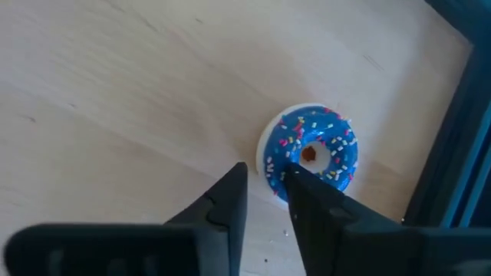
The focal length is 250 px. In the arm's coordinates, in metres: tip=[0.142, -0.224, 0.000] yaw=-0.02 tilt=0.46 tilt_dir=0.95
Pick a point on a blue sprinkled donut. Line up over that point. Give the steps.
Blue sprinkled donut: pixel (314, 153)
Going straight down, the gripper lands at: (270, 180)
Offset right in the image ≈ 0.024 m
Offset up in the image ≈ 0.011 m
Image right, in the arm's axes = (cos(yaw), sin(yaw)) = (cos(-0.02), sin(-0.02)) = (1.000, -0.020)
Image up, in the arm's axes = (-sin(yaw), cos(yaw)) = (0.020, 1.000)
Move = offset right × image right + offset up × image up = 0.024 × (1.000, -0.020) + 0.011 × (0.020, 1.000) = (0.024, 0.011) m
Target = tip + move = (0.142, -0.224) + (0.024, 0.011) = (0.166, -0.213) m
Distance to move = √(0.024² + 0.011²) = 0.026 m
Lined up before moving (within 0.02 m)? 0.026 ≥ 0.02, so no
